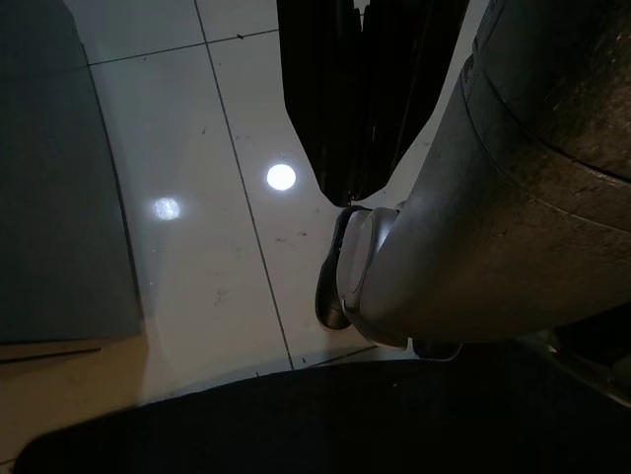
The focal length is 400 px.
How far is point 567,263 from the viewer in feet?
0.329

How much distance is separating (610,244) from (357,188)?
0.194 ft

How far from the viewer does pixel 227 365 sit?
0.565 metres

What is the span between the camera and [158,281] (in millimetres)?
571

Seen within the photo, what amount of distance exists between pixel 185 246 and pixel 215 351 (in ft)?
0.511

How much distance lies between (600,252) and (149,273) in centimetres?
56.8

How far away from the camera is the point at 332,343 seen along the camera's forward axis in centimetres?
58.4

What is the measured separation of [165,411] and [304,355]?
19.9cm

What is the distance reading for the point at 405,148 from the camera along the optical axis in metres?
0.085

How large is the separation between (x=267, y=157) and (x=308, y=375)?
1.058 feet

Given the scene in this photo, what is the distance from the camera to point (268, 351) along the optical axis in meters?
0.571

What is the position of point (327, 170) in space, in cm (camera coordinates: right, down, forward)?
(0.3, -1.4, 8.9)

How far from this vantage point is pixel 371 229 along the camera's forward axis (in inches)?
12.45

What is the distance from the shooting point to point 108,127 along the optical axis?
0.588m

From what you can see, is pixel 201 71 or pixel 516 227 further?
pixel 201 71

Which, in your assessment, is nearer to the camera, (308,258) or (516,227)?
(516,227)

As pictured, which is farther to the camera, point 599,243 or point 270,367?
point 270,367

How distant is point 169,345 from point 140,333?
0.043m

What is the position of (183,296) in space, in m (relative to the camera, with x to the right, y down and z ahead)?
(-0.189, 0.092, 0.572)

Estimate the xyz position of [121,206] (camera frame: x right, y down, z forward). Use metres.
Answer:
(-0.278, -0.037, 0.572)

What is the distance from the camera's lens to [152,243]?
576mm
